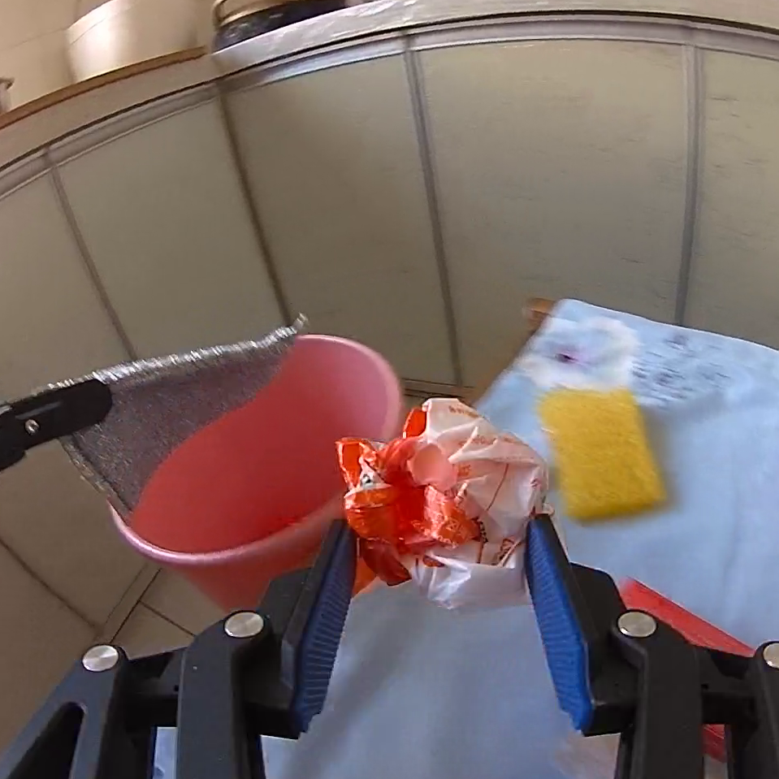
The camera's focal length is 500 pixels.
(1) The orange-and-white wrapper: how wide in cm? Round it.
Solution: 5 centimeters.
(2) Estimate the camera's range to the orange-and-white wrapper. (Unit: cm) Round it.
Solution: 12 centimeters.
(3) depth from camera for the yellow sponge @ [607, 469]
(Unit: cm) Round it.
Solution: 25 centimeters.
